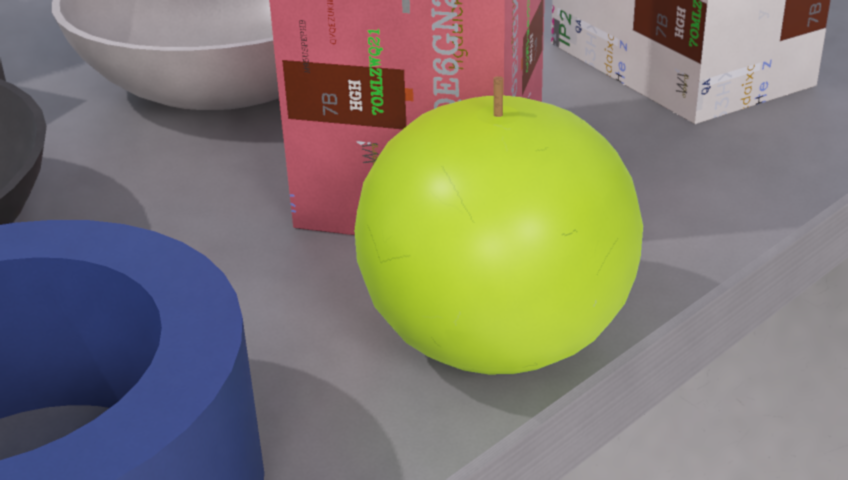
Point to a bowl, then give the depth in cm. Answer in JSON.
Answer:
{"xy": [177, 67], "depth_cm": 42.1}

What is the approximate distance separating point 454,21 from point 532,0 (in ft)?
0.163

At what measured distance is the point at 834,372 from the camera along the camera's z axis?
1.321 m

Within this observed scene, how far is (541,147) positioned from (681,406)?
1.048m

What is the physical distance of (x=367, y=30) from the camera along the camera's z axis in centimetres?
34.1

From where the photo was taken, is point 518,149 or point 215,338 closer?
point 215,338

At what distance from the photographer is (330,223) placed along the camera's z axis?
38.2 centimetres

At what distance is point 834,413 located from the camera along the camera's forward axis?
4.138 ft

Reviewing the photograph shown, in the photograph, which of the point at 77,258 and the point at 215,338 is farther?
the point at 77,258

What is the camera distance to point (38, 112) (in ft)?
1.236

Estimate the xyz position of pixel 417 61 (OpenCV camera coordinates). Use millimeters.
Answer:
(-2, -53, 342)

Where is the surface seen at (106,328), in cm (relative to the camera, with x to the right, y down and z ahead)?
(-8.2, 2.3, 29.6)

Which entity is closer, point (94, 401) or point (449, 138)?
point (449, 138)

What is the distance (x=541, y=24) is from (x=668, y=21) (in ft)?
0.224

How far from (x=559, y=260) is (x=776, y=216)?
138 mm

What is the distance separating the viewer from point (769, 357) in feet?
4.420

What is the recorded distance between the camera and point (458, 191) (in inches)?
10.98

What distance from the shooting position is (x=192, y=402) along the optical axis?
0.238m
